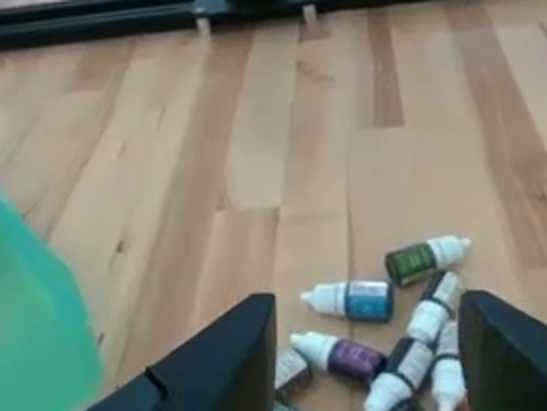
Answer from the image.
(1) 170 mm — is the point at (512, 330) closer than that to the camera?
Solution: yes
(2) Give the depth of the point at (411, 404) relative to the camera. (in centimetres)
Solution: 27.7 cm
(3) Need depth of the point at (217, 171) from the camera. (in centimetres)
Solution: 46.3 cm
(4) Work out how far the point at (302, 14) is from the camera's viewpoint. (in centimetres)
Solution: 64.2 cm
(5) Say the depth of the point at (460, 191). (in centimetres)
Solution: 40.2 cm
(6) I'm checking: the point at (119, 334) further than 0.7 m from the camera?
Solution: no
